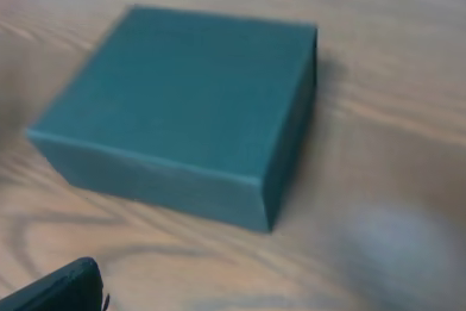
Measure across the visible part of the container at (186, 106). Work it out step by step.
Physical size ≈ 19.0 cm
Edges: (149, 203), (197, 12)
Size in pixels = √((197 − 149)² + (203 − 12)²) = 197 px
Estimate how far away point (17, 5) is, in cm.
57.3
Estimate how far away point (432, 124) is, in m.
0.390
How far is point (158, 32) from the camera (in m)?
0.371
